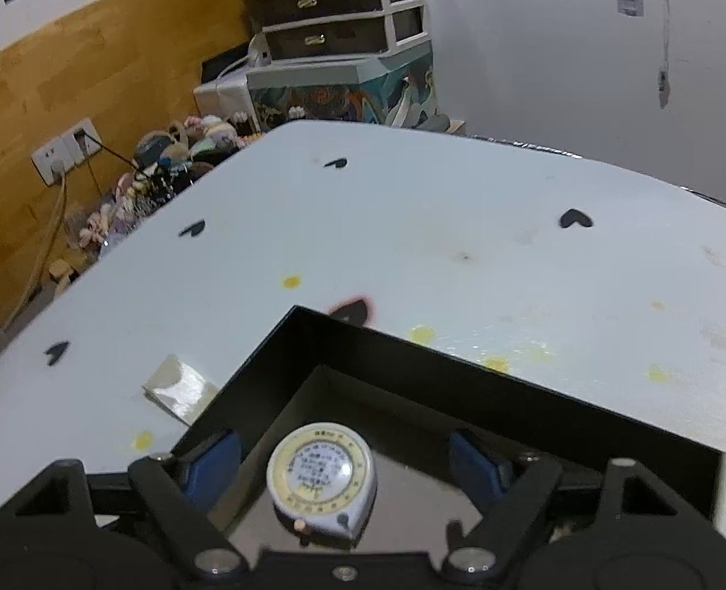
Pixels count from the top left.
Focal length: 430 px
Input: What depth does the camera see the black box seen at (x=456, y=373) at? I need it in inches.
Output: Approximately 6.8 inches
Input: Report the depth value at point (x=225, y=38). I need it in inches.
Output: Approximately 40.8 inches
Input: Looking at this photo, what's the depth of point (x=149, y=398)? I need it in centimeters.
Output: Approximately 26.4 centimeters
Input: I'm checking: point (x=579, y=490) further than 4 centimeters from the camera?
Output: Yes
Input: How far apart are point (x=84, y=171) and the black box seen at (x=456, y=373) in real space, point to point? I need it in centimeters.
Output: Approximately 101.6 centimeters
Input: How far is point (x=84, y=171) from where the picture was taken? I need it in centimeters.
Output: Approximately 84.1 centimeters
